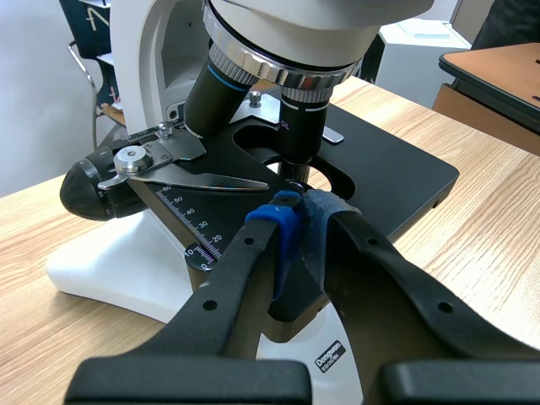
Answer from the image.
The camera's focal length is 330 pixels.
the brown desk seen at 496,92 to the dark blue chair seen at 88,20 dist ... 115.6 centimetres
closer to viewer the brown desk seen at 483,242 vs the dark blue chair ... the brown desk
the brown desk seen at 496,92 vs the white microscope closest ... the white microscope
